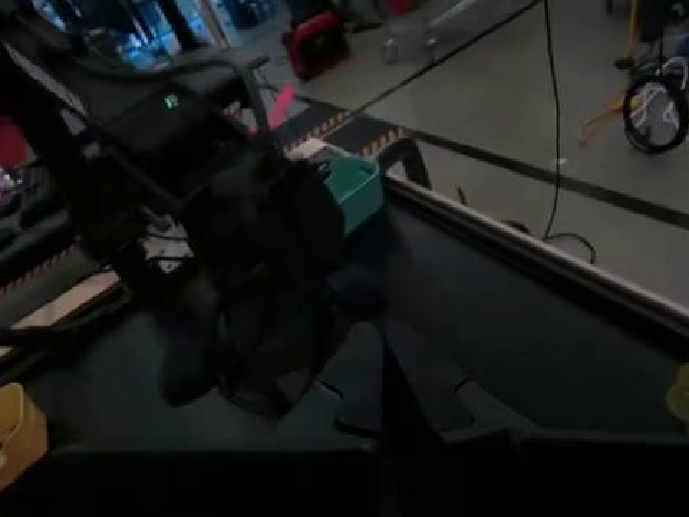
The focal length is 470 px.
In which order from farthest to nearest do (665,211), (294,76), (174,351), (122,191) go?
1. (294,76)
2. (665,211)
3. (122,191)
4. (174,351)

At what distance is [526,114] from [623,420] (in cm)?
227.9

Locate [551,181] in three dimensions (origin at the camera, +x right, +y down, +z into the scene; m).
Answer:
(0.839, -0.311, 1.913)

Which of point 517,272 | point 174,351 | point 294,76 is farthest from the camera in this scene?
point 294,76

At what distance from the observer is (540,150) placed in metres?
2.098

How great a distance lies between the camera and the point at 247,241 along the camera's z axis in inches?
10.43

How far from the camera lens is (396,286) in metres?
0.543

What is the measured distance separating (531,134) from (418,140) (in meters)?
0.576

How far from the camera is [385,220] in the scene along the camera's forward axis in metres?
0.646

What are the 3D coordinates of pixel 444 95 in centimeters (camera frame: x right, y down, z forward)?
(59.7, -97.8, 282.0)

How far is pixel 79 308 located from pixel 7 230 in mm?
361

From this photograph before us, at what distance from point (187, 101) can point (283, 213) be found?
115 millimetres

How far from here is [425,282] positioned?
1.749 feet

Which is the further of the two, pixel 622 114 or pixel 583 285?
pixel 622 114

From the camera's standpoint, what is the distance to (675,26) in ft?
8.141

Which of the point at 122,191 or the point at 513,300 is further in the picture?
the point at 122,191

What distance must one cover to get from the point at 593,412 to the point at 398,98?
2.905m

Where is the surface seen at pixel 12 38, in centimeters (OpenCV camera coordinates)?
(-25.1, -16.6, 34.0)

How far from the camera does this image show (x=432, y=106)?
108.61 inches

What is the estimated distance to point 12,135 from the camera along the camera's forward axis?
2.143 m

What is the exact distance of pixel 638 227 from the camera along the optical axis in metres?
1.593

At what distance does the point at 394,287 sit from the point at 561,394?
0.212m

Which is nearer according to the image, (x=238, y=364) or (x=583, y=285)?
(x=238, y=364)
